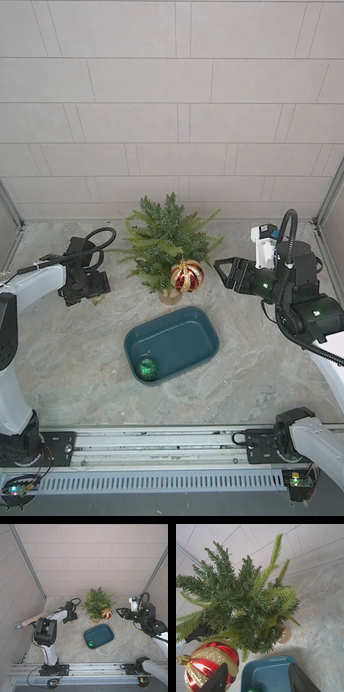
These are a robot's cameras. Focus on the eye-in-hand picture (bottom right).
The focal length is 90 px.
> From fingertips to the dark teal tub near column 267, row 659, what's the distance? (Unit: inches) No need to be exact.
12 in.
